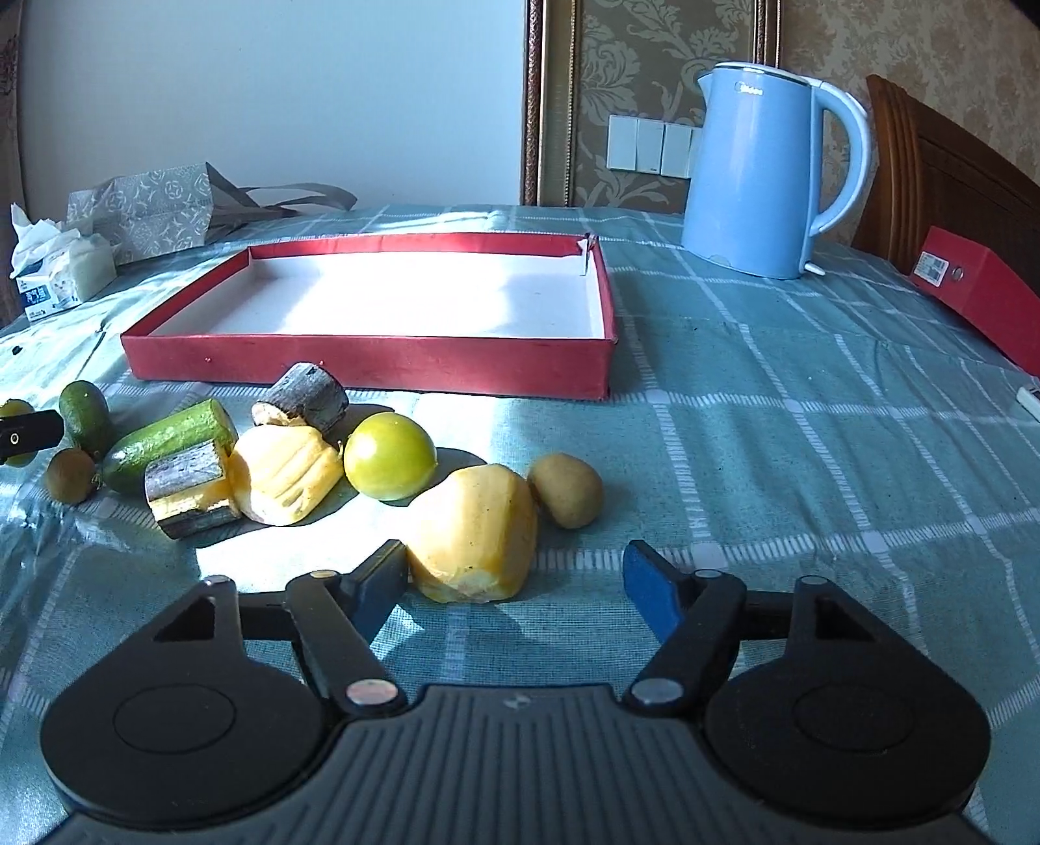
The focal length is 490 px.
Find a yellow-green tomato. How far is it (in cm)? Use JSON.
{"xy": [388, 455], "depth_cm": 17.7}
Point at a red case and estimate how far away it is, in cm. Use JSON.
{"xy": [569, 368], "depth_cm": 23.4}
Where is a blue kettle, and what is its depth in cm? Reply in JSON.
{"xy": [756, 218], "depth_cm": 42.7}
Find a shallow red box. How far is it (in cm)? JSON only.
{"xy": [453, 312], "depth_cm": 32.8}
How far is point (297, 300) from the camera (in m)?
0.347
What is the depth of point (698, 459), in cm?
21.7
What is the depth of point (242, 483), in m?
0.168
